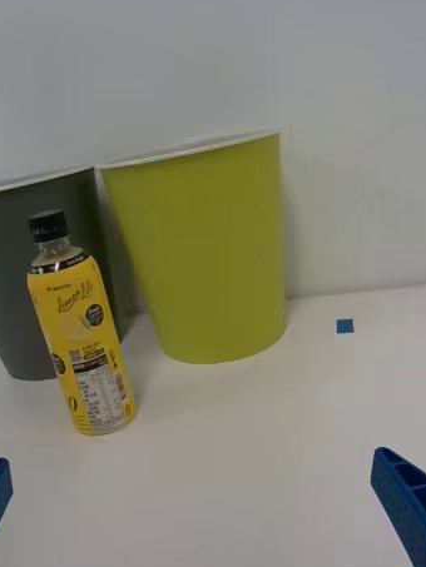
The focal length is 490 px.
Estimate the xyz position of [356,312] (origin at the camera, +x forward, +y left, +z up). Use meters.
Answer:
(0.617, -0.178, -0.037)

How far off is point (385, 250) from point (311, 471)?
38.5cm

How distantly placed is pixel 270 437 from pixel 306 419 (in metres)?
0.038

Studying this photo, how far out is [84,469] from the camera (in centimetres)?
40.6

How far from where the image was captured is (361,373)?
482mm

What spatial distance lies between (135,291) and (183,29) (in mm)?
345

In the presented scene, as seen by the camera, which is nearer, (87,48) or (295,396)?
(295,396)

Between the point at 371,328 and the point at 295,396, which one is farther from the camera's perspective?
the point at 371,328

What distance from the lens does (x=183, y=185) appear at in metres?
0.468

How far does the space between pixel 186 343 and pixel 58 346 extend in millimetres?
170

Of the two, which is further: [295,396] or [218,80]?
[218,80]

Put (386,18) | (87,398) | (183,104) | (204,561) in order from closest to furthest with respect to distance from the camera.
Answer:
1. (204,561)
2. (87,398)
3. (386,18)
4. (183,104)

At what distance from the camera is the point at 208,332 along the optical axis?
539mm

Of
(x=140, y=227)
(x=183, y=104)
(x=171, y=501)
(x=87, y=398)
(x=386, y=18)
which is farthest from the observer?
(x=183, y=104)

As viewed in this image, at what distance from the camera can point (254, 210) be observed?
1.646ft

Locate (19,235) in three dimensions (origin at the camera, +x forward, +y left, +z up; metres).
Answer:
(0.509, 0.202, 0.049)

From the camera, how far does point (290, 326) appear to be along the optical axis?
614 millimetres

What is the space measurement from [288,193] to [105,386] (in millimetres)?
359

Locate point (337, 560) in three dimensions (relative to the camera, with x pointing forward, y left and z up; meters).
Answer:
(0.286, -0.076, -0.168)

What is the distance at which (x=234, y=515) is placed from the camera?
0.333 metres

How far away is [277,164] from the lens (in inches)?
20.59

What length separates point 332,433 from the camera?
0.400m

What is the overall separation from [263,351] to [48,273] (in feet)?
0.874
